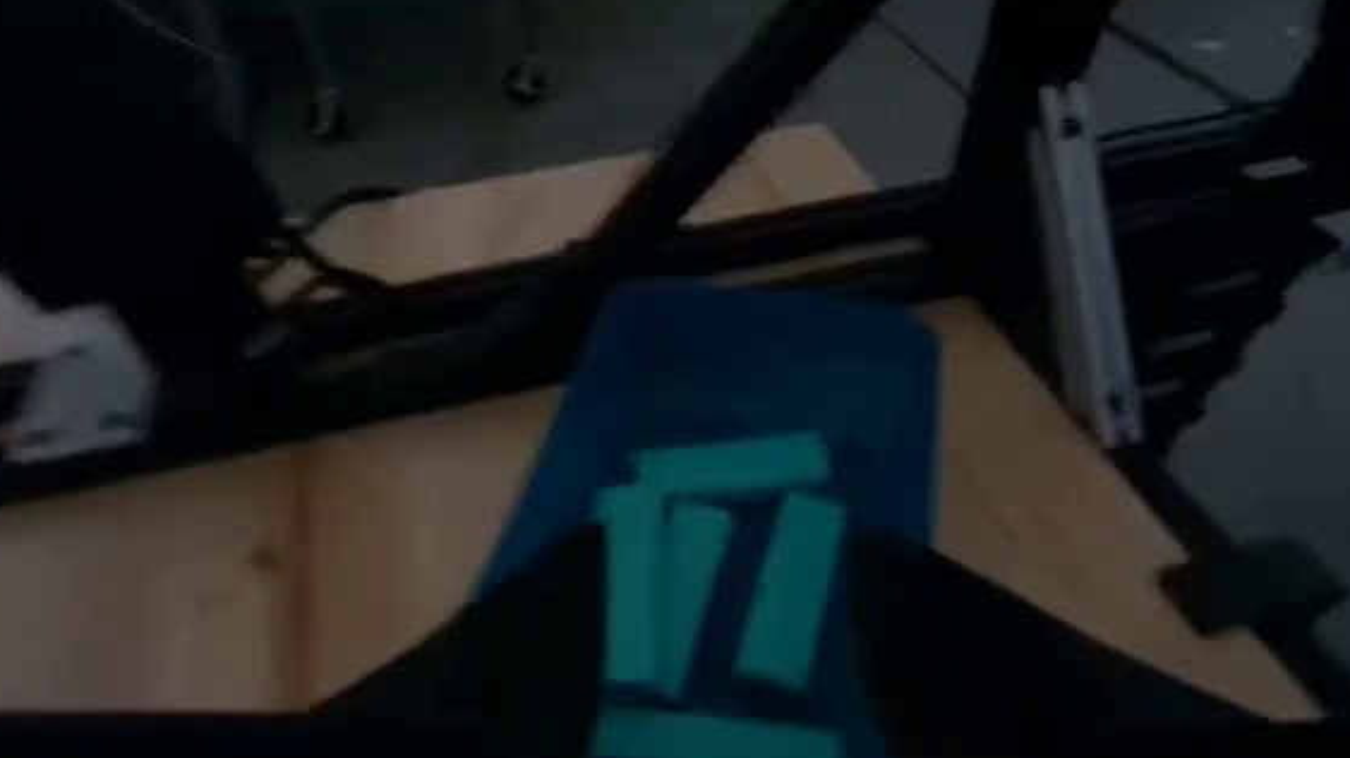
Operator: Width across the cyan block seen at (775, 660), please. (in meters)
Robot: 0.023
